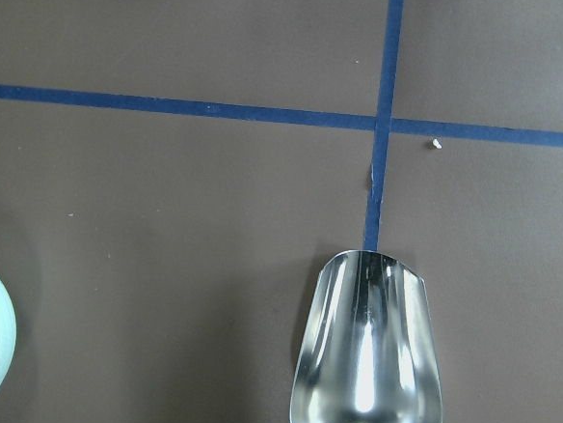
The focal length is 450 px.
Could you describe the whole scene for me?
A plain grey-brown surface is divided by blue lines that cross towards the upper right. A shiny, scoop-like metal piece comes up from the bottom edge, and part of a pale mint-coloured object with a curved edge shows at the left. A tiny white speck lies near where the lines cross.

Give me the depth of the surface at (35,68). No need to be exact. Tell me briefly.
The camera is 314 mm from the surface at (35,68).

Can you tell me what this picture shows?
A shiny, curved metal piece that looks like a scoop is seen over a dull grey-brown surface marked with crossing blue lines.

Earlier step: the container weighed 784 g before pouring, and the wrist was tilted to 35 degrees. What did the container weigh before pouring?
784 g

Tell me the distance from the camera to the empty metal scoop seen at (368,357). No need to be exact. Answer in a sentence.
The empty metal scoop seen at (368,357) sits about 302 mm away.

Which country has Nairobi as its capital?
Kenya

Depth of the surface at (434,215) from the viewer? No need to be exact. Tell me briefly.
It's 319 mm away.

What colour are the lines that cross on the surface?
Dark blue

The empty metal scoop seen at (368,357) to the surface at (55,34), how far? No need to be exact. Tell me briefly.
Straight line: 314 mm.

